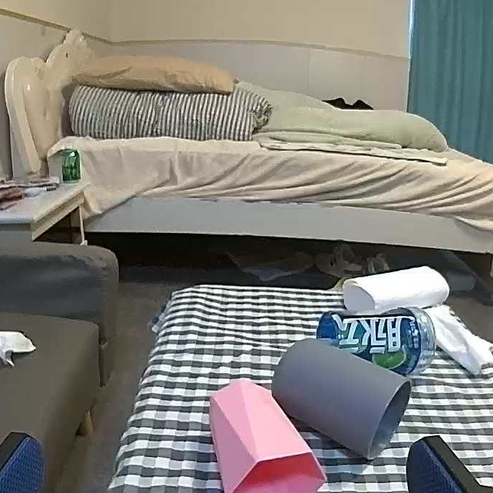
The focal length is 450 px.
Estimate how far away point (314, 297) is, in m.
0.604
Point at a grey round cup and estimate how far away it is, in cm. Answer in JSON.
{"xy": [354, 402], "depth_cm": 31.9}
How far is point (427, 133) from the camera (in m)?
1.989
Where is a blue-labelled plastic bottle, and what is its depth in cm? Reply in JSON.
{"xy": [398, 340], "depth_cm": 40.4}
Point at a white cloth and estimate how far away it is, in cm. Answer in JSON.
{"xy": [422, 288], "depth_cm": 54.4}
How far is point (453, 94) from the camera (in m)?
2.716
